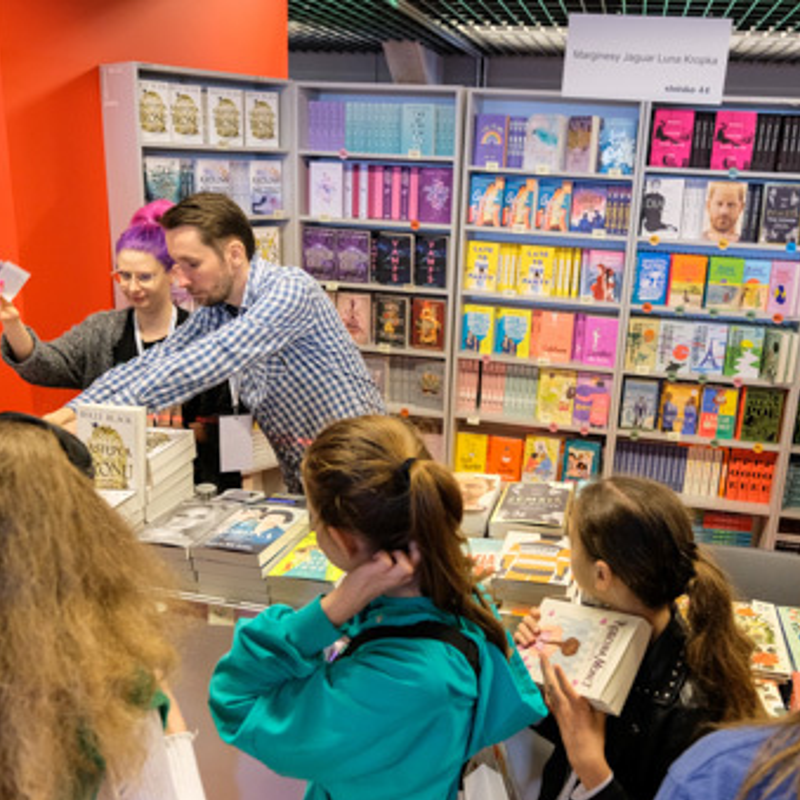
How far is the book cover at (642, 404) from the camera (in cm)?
494.5
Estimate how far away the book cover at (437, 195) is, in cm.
489.8
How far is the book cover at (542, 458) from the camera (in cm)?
517.2
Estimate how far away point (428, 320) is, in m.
5.119
